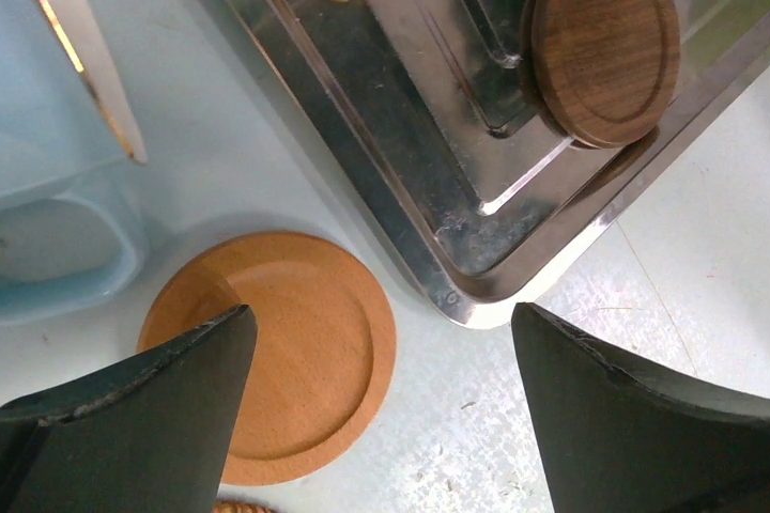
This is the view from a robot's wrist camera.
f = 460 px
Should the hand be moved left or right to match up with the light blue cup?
left
